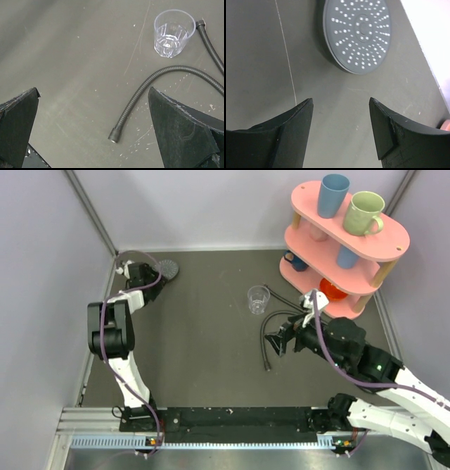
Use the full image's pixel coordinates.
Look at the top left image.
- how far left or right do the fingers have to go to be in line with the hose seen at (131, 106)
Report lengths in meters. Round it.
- 0.08 meters to the right, approximately.
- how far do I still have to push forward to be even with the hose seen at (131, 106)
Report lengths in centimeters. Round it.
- Estimated 12 centimeters.
